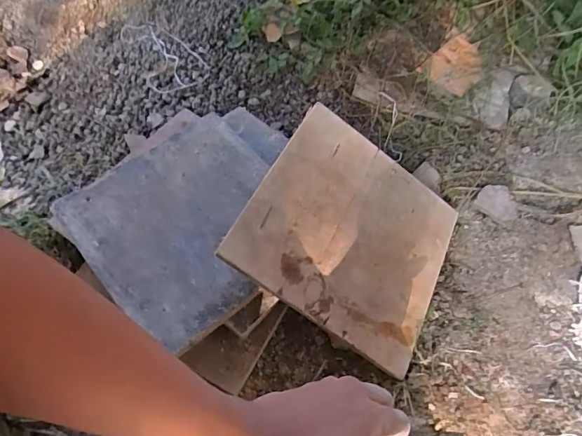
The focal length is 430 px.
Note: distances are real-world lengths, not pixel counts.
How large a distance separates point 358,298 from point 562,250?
0.300m

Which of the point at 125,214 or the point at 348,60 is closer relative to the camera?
the point at 125,214

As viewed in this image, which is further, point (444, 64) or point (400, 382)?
point (444, 64)

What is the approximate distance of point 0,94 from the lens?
715 mm

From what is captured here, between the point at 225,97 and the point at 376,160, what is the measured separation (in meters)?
0.290

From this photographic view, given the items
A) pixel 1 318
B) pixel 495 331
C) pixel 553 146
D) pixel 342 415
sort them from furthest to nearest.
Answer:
1. pixel 553 146
2. pixel 495 331
3. pixel 342 415
4. pixel 1 318

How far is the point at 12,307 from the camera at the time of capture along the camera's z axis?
206 mm

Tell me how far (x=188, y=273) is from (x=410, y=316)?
0.264 metres

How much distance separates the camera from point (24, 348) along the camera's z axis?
208mm

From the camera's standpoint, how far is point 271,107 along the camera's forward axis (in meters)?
0.707

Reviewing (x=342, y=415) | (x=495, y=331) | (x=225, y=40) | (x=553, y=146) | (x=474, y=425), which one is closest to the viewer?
(x=342, y=415)

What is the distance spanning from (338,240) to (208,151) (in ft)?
0.698

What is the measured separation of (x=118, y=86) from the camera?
718 mm

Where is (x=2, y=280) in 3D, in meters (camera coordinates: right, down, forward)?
(-0.137, 0.030, 0.205)

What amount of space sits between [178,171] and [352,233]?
236 mm

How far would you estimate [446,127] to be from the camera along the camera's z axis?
66.3cm

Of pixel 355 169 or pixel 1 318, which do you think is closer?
pixel 1 318

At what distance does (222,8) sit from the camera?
778mm

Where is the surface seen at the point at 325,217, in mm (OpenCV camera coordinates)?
(40, 0, 504)

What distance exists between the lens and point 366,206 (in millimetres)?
532

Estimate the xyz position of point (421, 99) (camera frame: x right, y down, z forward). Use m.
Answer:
(0.209, -0.191, 0.693)

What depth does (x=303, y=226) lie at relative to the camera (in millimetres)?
490

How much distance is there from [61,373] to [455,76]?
676 mm
